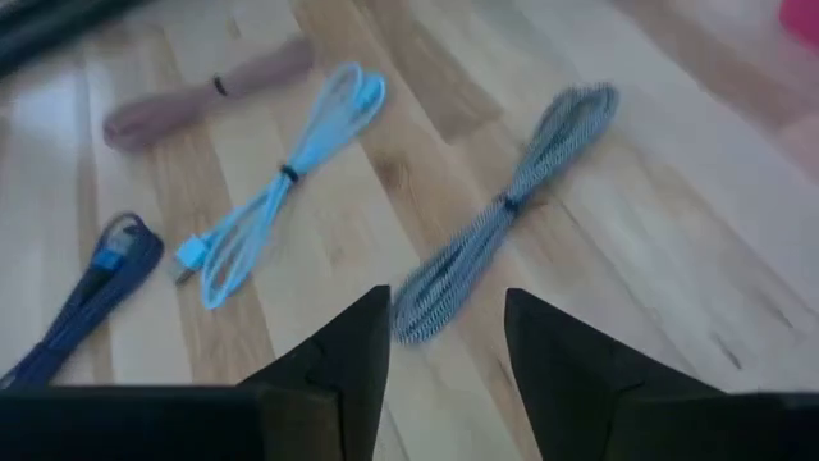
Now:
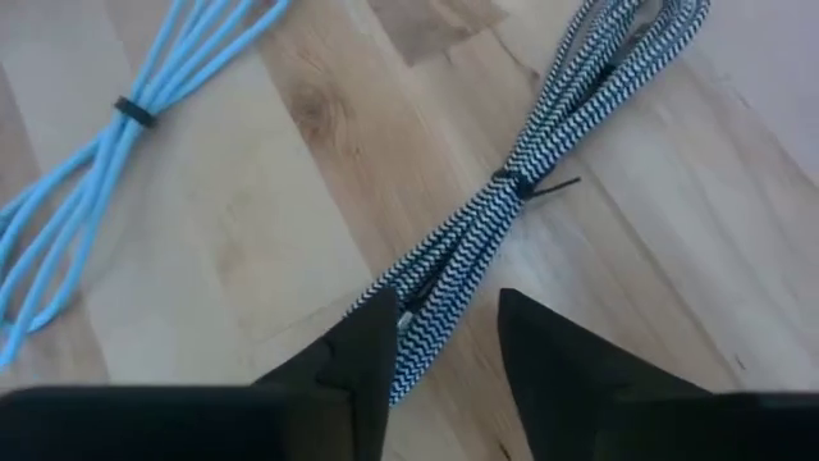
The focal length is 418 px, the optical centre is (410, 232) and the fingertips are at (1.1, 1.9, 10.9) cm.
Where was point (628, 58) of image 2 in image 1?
[573, 131]
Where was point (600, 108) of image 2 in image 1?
[556, 159]
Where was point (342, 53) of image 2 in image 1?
[407, 137]
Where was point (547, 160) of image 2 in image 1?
[524, 188]
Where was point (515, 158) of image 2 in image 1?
[506, 188]
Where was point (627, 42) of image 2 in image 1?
[572, 123]
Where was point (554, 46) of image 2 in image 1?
[534, 127]
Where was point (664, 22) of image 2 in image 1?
[594, 110]
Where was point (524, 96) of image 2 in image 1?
[516, 157]
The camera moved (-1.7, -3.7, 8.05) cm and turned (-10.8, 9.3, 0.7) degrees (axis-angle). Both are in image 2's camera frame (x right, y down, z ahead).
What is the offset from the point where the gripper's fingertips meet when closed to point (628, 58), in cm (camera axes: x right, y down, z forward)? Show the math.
Same point in image 1: (573, 131)
Lens distortion: small
Without the rotation = (573, 131) rotated by (10.8, -9.3, -0.7) degrees = (505, 48)
Disparity in x = 505 - 628 = -123 px
Pixels from centre = 505 - 410 = 95 px
Depth = (focal length * move right - pixels from centre * move ahead) / disparity = (418 * (-1.7) - 95 * 8.05) / (-123) = (-710.6 - 764.75) / (-123) = -1475.35 / (-123) = 12.0 cm
Right of the camera = (x - centre x) * depth / focal length = (628 - 410) * 12.0 / 418 = 6.3 cm
Down from the camera = (y - centre y) * depth / focal length = (58 - 232) * 12.0 / 418 = -5.0 cm
Offset = (right, down, depth) - fingertips = (6.3, -5.0, 12.0) - (1.1, 1.9, 10.9) = (5.2, -6.9, 1.1) cm
If I closed now, would that point be between the fingertips? no
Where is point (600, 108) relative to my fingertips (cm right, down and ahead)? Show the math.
Same point in image 1: (556, 159)
Lens distortion: small
Without the rotation = (556, 159) rotated by (10.8, -9.3, -0.7) degrees = (487, 78)
Disparity in x = 487 - 600 = -113 px
Pixels from centre = 487 - 410 = 77 px
Depth = (focal length * move right - pixels from centre * move ahead) / disparity = (418 * (-1.7) - 77 * 8.05) / (-113) = (-710.6 - 619.85) / (-113) = -1330.45 / (-113) = 11.8 cm
Right of the camera = (x - centre x) * depth / focal length = (600 - 410) * 11.8 / 418 = 5.4 cm
Down from the camera = (y - centre y) * depth / focal length = (108 - 232) * 11.8 / 418 = -3.5 cm
Offset = (right, down, depth) - fingertips = (5.4, -3.5, 11.8) - (1.1, 1.9, 10.9) = (4.3, -5.4, 0.9) cm
If I closed now, would that point be between the fingertips? no
